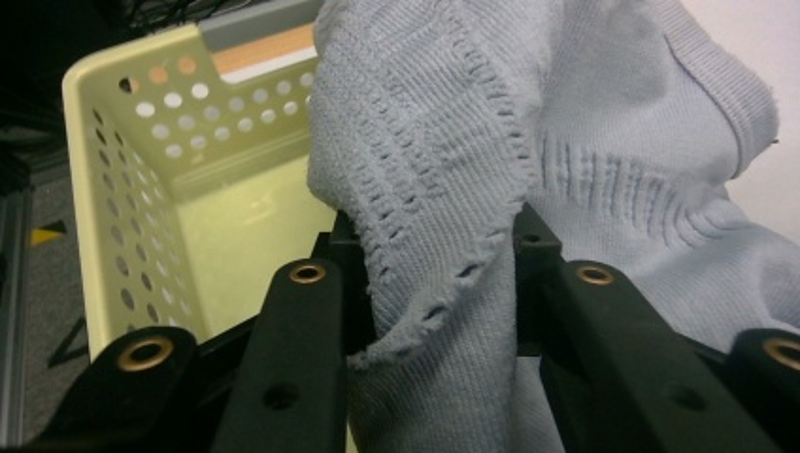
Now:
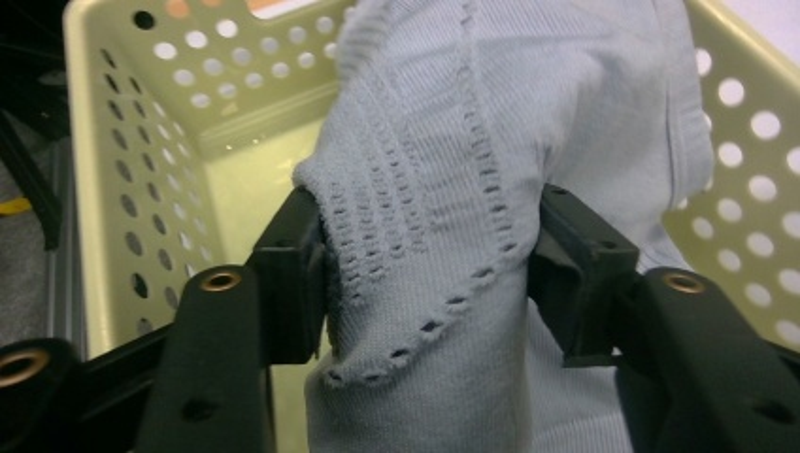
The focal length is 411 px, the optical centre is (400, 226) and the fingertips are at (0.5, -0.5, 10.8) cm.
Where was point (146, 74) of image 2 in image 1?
[127, 129]
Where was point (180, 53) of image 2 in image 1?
[157, 112]
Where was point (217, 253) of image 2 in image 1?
[189, 281]
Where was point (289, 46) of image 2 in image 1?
[253, 104]
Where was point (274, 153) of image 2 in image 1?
[239, 196]
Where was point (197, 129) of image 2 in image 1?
[169, 175]
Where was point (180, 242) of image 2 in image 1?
[157, 269]
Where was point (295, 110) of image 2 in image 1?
[258, 158]
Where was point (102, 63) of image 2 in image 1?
[94, 119]
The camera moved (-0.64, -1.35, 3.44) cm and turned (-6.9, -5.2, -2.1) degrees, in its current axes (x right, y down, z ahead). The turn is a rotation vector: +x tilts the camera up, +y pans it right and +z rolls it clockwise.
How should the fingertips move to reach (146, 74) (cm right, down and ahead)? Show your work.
Match in image 1: (127, 129)
Lens distortion: small
With the camera's turn undone = (127, 129) rotated by (6.9, 5.2, 2.1) degrees = (174, 73)
Parallax in x = 174 − 146 = 28 px
Pixels from centre = 174 − 400 = -226 px
Depth = (focal length × move right − pixels from centre × move ahead) ÷ parallax = (411 × (-0.64) − (-226) × 3.44) ÷ 28 = (-263.04 − (-777.44)) ÷ 28 = 514.4 ÷ 28 = 18.4 cm
Right of the camera ≈ -11.5 cm
Down from the camera ≈ -6.9 cm
From the fingertips = (right, down, depth) − fingertips = (-11.5, -6.9, 18.4) − (0.5, -0.5, 10.8) = (-12.0, -6.4, 7.6) cm
Between the fingers? no
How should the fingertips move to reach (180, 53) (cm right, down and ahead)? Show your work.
Match in image 1: (157, 112)
Lens distortion: small
With the camera's turn undone = (157, 112) rotated by (6.9, 5.2, 2.1) degrees = (201, 55)
Parallax in x = 201 − 180 = 21 px
Pixels from centre = 201 − 400 = -199 px
Depth = (focal length × move right − pixels from centre × move ahead) ÷ parallax = (411 × (-0.64) − (-199) × 3.44) ÷ 21 = (-263.04 − (-684.56)) ÷ 21 = 421.52 ÷ 21 = 20.1 cm
Right of the camera ≈ -10.9 cm
Down from the camera ≈ -8.6 cm
From the fingertips = (right, down, depth) − fingertips = (-10.9, -8.6, 20.1) − (0.5, -0.5, 10.8) = (-11.4, -8.1, 9.3) cm
Between the fingers? no
